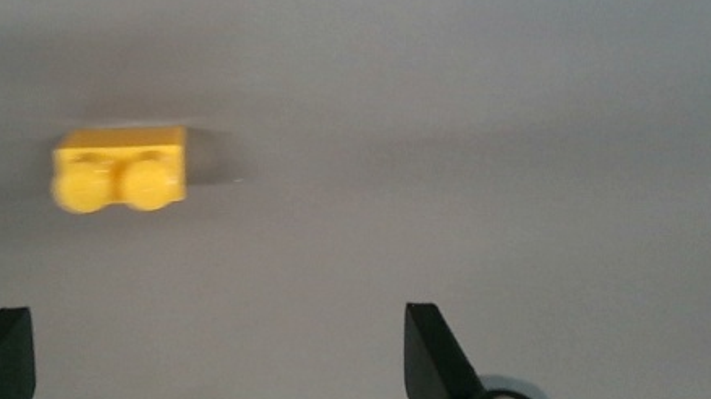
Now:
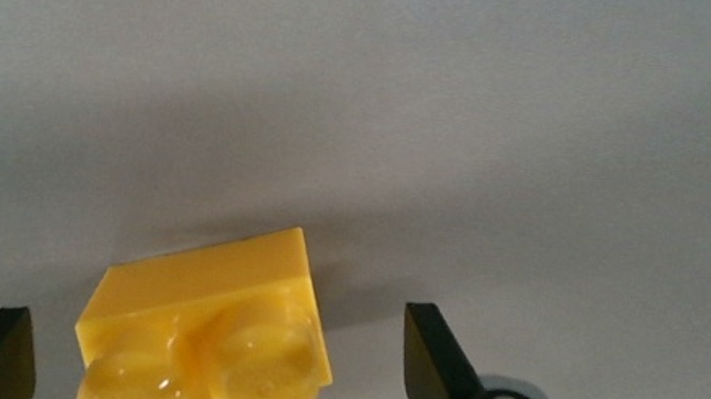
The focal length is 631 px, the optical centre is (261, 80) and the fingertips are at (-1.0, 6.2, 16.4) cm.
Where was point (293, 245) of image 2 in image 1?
[177, 132]
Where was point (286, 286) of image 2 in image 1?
[169, 148]
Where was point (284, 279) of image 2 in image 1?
[168, 145]
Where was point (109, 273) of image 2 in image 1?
[75, 132]
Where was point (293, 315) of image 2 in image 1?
[169, 162]
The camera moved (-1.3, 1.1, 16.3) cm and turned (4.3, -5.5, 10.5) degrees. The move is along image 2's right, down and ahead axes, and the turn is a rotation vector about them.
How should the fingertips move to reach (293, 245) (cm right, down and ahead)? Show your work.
Match in image 1: (177, 132)
Lens distortion: small
With the camera's turn undone = (177, 132) rotated by (-4.3, 5.5, -10.5) degrees = (252, 188)
Parallax in y = 188 - 245 = -57 px
Pixels from centre = 188 - 80 = 108 px
Depth = (focal length × move down - pixels from centre × move ahead) / parallax = (631 × 1.1 - 108 × 16.3) / (-57) = (694.1 - 1760.4) / (-57) = -1066.3 / (-57) = 18.7 cm
Right of the camera = (x - centre x) × depth / focal length = (293 - 261) × 18.7 / 631 = 0.9 cm
Down from the camera = (y - centre y) × depth / focal length = (245 - 80) × 18.7 / 631 = 4.9 cm
From the fingertips = (right, down, depth) - fingertips = (0.9, 4.9, 18.7) - (-1.0, 6.2, 16.4) = (1.9, -1.3, 2.3) cm
Between the fingers? no
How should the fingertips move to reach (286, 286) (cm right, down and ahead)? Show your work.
Match in image 1: (169, 148)
Lens distortion: small
With the camera's turn undone = (169, 148) rotated by (-4.3, 5.5, -10.5) degrees = (247, 206)
Parallax in y = 206 - 286 = -80 px
Pixels from centre = 206 - 80 = 126 px
Depth = (focal length × move down - pixels from centre × move ahead) / parallax = (631 × 1.1 - 126 × 16.3) / (-80) = (694.1 - 2053.8) / (-80) = -1359.7 / (-80) = 17.0 cm
Right of the camera = (x - centre x) × depth / focal length = (286 - 261) × 17.0 / 631 = 0.7 cm
Down from the camera = (y - centre y) × depth / focal length = (286 - 80) × 17.0 / 631 = 5.5 cm
From the fingertips = (right, down, depth) - fingertips = (0.7, 5.5, 17.0) - (-1.0, 6.2, 16.4) = (1.7, -0.7, 0.6) cm
Between the fingers? maybe
